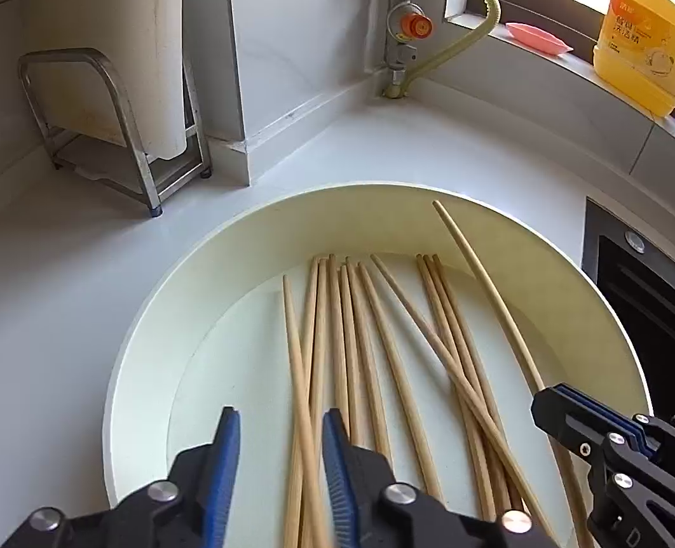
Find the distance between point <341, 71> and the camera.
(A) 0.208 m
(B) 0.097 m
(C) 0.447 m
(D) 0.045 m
C
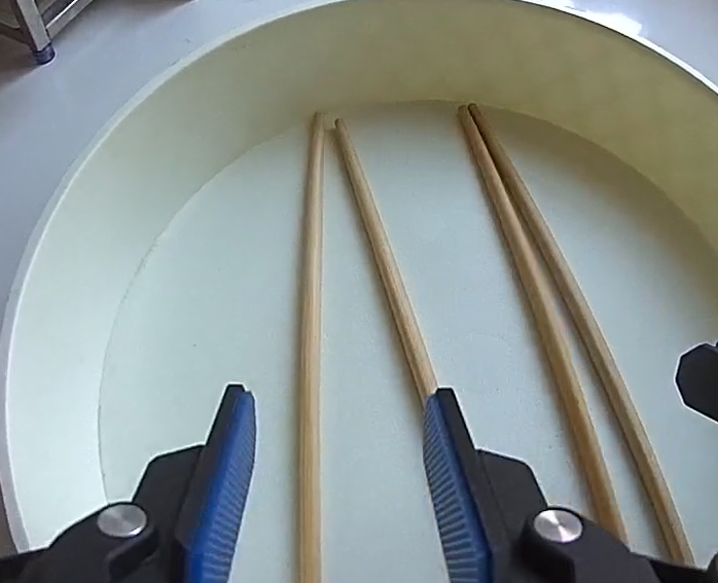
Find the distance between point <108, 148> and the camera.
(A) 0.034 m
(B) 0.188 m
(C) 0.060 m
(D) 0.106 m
B
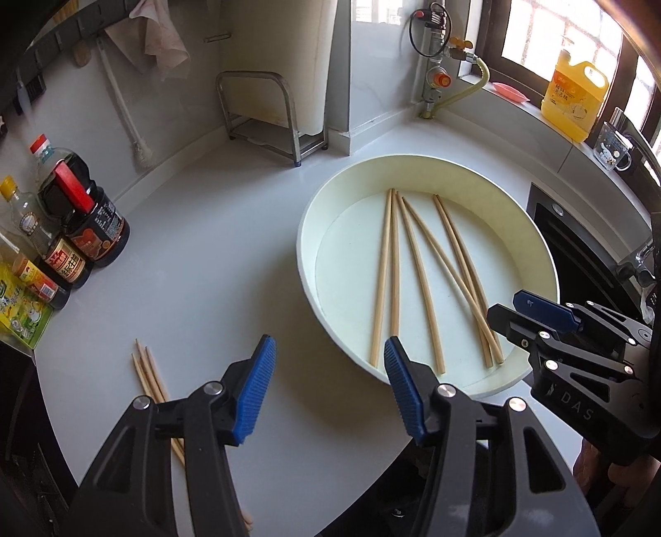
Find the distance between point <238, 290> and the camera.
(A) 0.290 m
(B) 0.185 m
A
